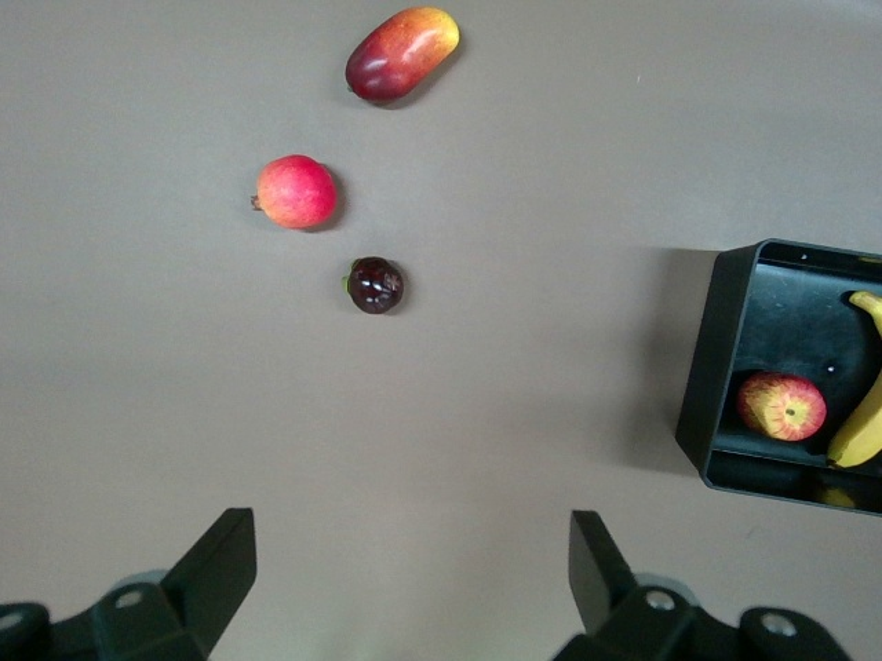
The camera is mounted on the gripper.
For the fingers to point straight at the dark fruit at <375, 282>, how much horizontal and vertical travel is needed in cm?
6.3 to the left / 8.3 up
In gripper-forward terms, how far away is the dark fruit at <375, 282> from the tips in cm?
40.1
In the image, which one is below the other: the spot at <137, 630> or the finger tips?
the spot at <137, 630>
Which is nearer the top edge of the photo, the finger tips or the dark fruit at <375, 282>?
the dark fruit at <375, 282>
